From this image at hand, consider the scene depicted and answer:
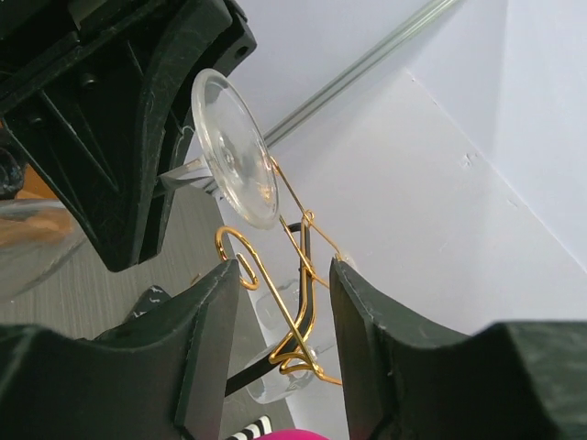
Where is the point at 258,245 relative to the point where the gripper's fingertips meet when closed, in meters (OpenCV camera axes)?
(-0.075, 0.035, 0.763)

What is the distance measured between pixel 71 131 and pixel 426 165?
724 mm

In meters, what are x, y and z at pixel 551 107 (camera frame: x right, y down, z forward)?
(0.494, -0.219, 0.668)

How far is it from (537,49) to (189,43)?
83.9cm

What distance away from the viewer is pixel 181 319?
0.276 ft

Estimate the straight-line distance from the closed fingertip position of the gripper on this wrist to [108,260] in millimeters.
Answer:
81

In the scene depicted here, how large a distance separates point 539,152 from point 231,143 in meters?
0.714

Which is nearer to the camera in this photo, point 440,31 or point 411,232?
point 411,232

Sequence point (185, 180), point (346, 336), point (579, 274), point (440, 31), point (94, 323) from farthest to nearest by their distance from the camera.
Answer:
point (440, 31) → point (579, 274) → point (94, 323) → point (185, 180) → point (346, 336)

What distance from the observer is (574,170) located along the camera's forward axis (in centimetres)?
62.2

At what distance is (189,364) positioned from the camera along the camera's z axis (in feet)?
0.256

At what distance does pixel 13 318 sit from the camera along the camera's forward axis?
0.393 m

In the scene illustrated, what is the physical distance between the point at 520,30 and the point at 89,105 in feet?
2.930

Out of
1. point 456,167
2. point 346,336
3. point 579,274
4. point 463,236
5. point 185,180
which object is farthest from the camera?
point 456,167

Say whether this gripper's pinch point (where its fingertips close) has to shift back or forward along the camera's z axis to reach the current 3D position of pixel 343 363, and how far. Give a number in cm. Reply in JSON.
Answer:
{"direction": "back", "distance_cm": 3.3}

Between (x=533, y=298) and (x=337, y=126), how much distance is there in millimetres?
558

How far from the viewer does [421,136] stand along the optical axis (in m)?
0.781

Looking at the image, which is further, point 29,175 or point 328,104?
point 328,104

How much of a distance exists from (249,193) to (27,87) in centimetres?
9.3

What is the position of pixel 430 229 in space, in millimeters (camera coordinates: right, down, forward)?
(281, 11, 712)

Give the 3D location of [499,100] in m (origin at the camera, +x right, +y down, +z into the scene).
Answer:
(0.426, -0.250, 0.720)

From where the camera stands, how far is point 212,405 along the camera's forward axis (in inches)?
3.96

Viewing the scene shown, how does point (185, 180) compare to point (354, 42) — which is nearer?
point (185, 180)

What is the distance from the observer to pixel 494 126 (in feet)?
2.327

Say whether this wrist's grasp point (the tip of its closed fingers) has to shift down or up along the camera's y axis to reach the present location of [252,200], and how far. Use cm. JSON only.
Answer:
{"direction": "up", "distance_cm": 2.8}

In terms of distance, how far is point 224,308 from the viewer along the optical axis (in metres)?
0.118

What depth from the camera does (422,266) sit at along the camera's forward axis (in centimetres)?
70.0
